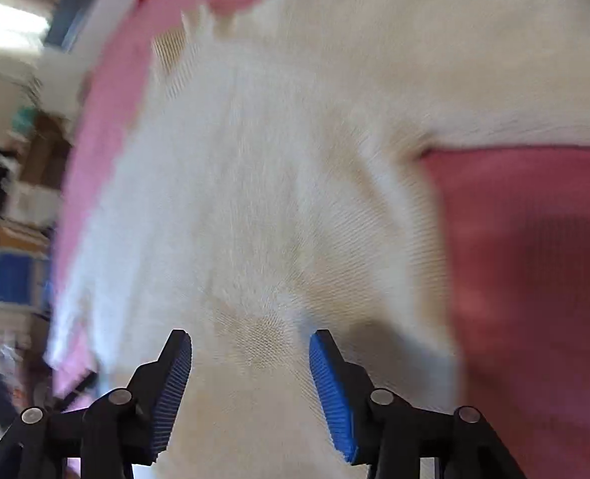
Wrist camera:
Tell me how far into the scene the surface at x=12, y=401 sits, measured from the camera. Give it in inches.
The camera is 8.3 inches from the surface at x=12, y=401.
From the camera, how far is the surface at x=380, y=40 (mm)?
It's 157 millimeters away.
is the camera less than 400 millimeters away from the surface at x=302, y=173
yes
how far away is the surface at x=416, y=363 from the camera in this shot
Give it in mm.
Depth: 119 millimeters.
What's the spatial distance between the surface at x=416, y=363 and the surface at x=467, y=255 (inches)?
About 2.0 inches, straight-line.
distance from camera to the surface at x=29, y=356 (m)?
About 1.141 meters from the camera.
